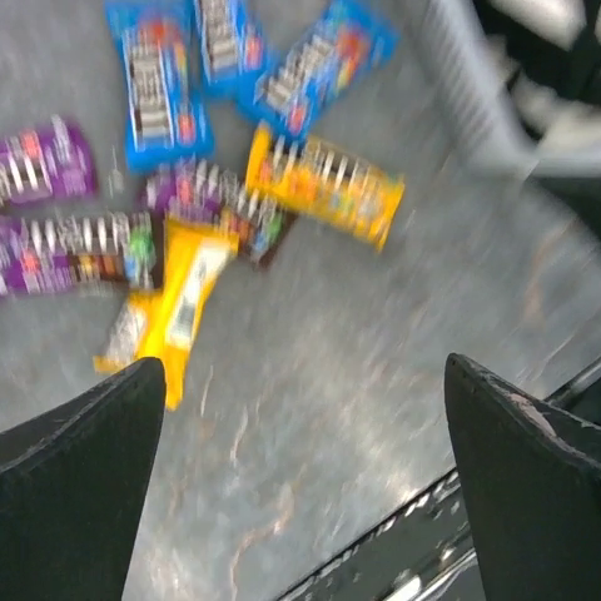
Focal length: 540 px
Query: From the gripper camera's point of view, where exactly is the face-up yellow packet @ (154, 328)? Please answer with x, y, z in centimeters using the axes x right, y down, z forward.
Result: (-10.9, 1.9, 38.2)
